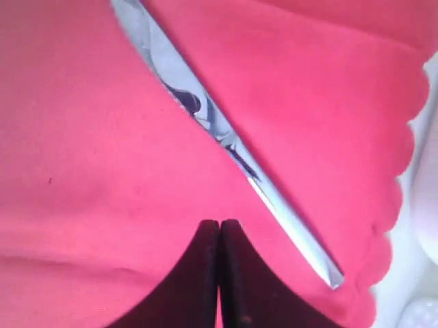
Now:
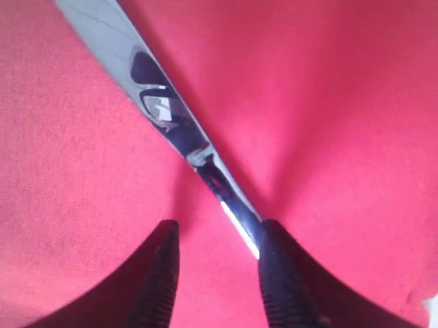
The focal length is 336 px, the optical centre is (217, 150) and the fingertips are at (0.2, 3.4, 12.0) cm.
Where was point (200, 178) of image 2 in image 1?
[231, 158]
